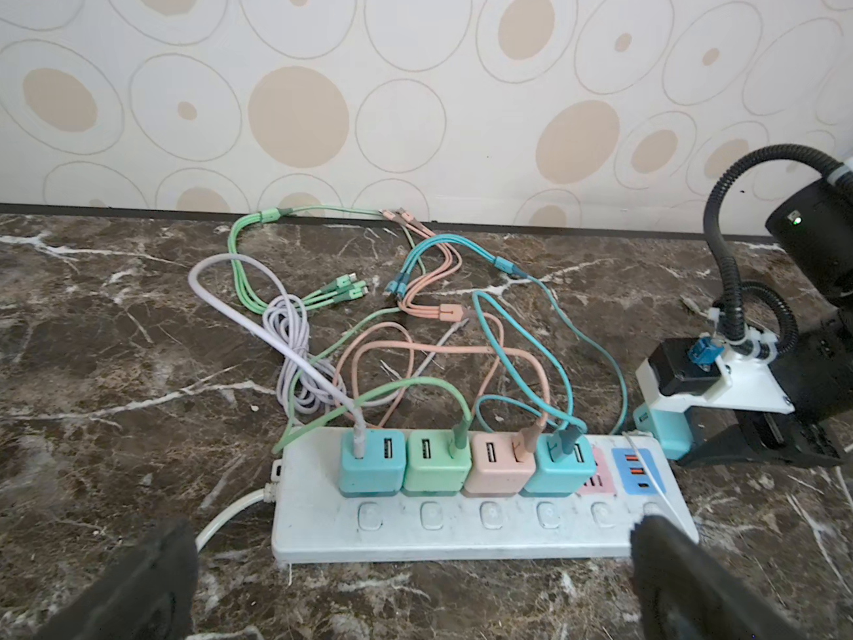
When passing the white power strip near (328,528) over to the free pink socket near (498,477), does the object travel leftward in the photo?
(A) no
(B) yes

A

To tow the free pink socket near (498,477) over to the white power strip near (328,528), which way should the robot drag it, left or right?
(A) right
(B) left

B

